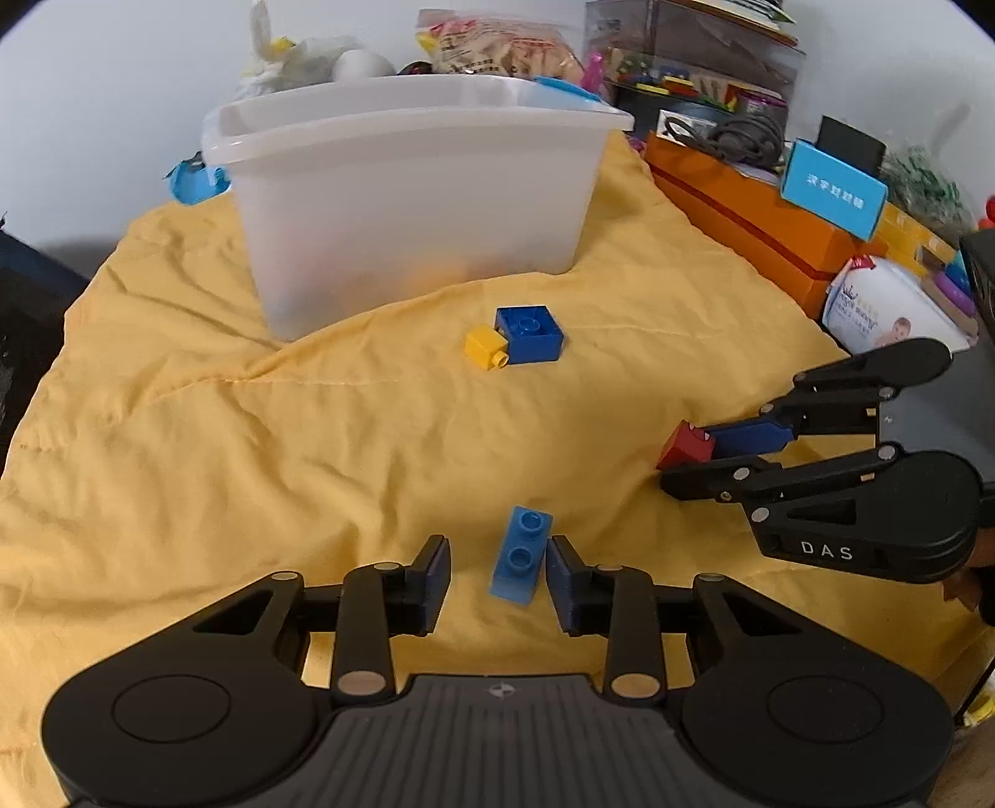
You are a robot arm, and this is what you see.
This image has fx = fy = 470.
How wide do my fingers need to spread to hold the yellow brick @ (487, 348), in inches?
About 1.0 inches.
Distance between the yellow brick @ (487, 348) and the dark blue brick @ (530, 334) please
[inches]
About 1.1 inches.
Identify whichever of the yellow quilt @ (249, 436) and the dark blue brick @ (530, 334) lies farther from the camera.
The dark blue brick.
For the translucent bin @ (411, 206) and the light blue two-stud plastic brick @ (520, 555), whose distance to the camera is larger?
The translucent bin.
